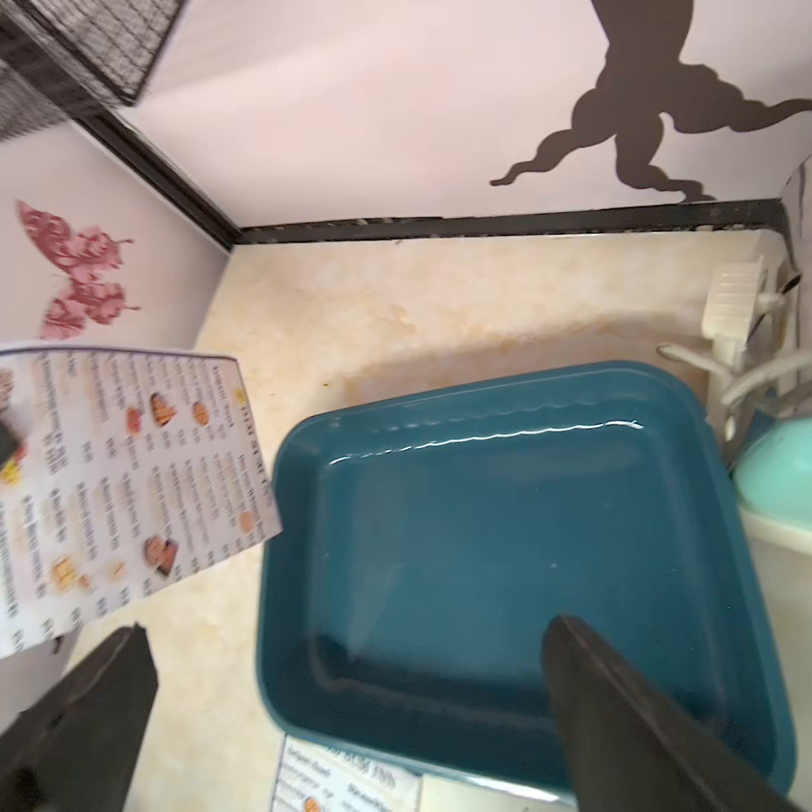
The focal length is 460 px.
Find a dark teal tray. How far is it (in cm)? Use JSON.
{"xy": [480, 509], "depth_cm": 40.7}
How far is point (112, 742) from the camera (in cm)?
7.9
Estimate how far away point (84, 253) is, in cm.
63.5
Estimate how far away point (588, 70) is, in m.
0.360
